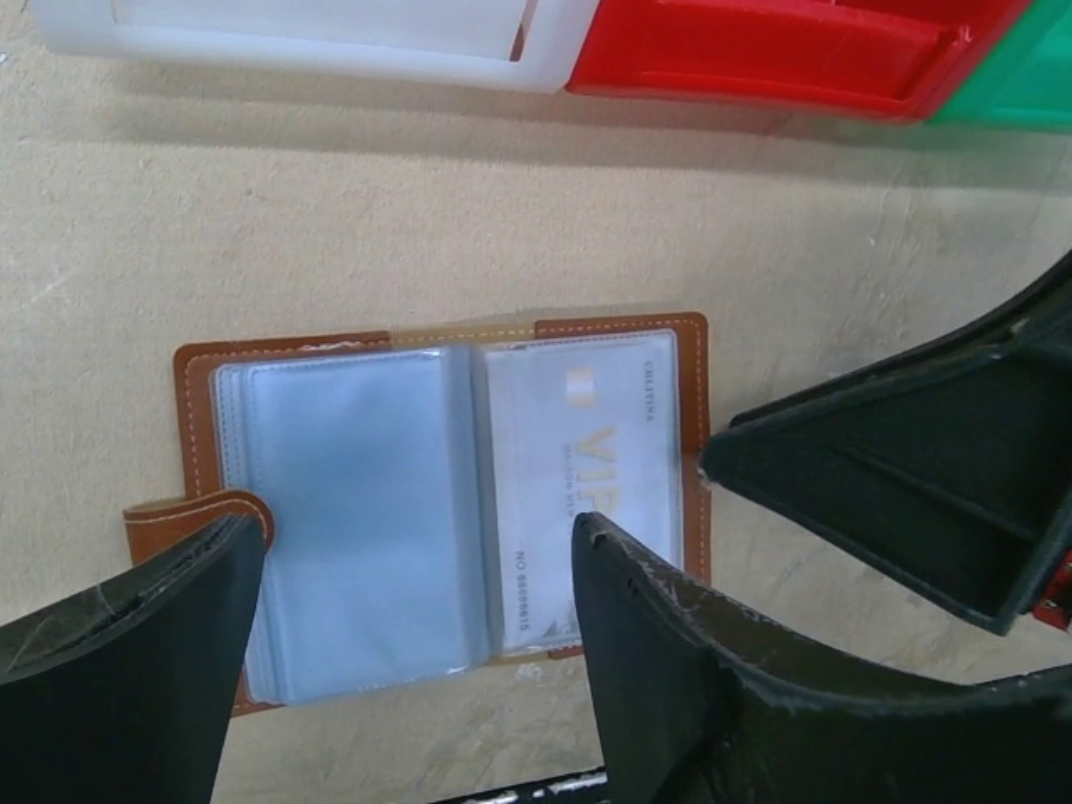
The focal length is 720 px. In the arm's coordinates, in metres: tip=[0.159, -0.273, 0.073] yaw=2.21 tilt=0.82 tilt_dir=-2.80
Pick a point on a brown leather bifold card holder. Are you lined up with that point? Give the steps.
Brown leather bifold card holder: pixel (417, 448)
Spot straight below the gripper: (363, 488)
Error right in the image: about 0.015 m
Error up in the image: about 0.011 m
Image right, in the arm's axes = (cos(yaw), sin(yaw)) = (cos(2.21), sin(2.21)) = (-0.597, 0.803)
Image up, in the arm's axes = (-sin(yaw), cos(yaw)) = (-0.803, -0.597)
Move = error right * image right + error up * image up = 0.015 * (-0.597, 0.803) + 0.011 * (-0.803, -0.597) = (-0.018, 0.005) m
New position = tip + move = (0.159, -0.273) + (-0.018, 0.005) = (0.141, -0.268) m
Length of the move = sqrt((-0.018)^2 + 0.005^2) = 0.019 m
Lined up (within 0.02 m)? 0.019 < 0.02, so yes
